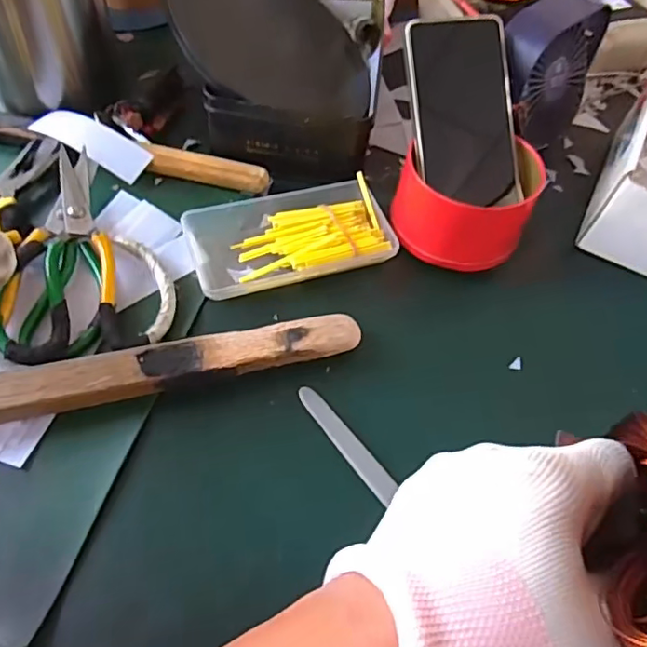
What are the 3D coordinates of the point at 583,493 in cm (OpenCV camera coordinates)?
(9.3, 6.1, 21.1)

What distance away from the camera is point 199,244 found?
41.9 centimetres

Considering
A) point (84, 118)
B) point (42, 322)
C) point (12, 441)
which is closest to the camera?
point (12, 441)

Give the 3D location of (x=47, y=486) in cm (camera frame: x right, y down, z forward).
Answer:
(-16.4, 9.5, 32.6)

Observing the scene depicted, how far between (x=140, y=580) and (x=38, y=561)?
0.055 metres

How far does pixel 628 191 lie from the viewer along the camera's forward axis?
408 mm

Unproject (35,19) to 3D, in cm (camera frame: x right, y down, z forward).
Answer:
(-23.3, -24.6, 43.4)

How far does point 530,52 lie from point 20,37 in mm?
404

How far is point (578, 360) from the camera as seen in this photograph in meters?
0.420

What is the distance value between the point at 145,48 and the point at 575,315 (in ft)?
1.641

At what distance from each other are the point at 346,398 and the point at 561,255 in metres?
0.223

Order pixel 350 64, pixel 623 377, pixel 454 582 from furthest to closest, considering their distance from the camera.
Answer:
pixel 350 64
pixel 623 377
pixel 454 582

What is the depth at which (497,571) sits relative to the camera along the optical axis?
0.185 metres

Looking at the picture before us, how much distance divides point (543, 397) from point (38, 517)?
1.075 ft

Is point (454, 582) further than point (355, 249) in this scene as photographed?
No

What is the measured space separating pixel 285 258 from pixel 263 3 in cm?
24.5

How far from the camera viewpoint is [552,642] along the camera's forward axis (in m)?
0.179

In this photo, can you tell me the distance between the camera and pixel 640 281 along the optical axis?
44.5 centimetres

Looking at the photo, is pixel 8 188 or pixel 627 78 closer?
pixel 8 188

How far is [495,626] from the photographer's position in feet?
0.577

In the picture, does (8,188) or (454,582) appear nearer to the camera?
(454,582)

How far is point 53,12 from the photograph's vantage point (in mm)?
438

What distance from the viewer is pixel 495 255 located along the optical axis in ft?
1.425
